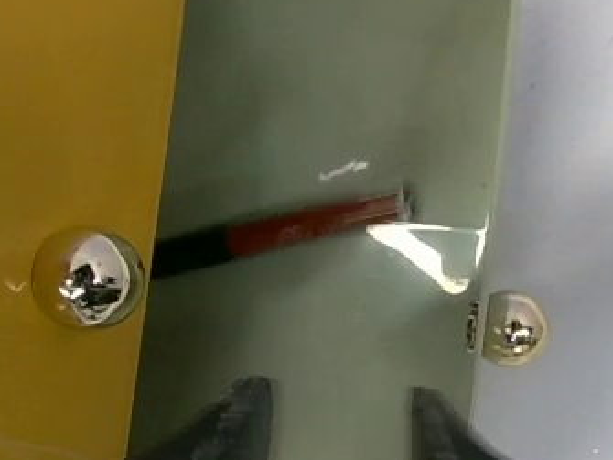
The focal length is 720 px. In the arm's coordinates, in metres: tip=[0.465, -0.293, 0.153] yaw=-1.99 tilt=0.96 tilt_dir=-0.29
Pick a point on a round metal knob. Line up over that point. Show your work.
Round metal knob: pixel (86, 273)
Where the gripper would land: (412, 385)
Gap right in the picture ≈ -0.051 m
Gap up in the picture ≈ 0.026 m
Picture right, in the arm's axes = (cos(yaw), sin(yaw)) = (cos(-1.99), sin(-1.99)) = (-0.407, -0.913)
Picture up, in the arm's axes = (-sin(yaw), cos(yaw)) = (0.913, -0.407)
Move = gap right · picture right + gap up · picture up = -0.051 · (-0.407, -0.913) + 0.026 · (0.913, -0.407) = (0.044, 0.036) m
Goal = tip + move = (0.465, -0.293) + (0.044, 0.036) = (0.509, -0.257) m
Distance to move = √(0.044² + 0.036²) = 0.057 m
Lined up before the move (within 0.02 m)? 0.057 ≥ 0.02, so no
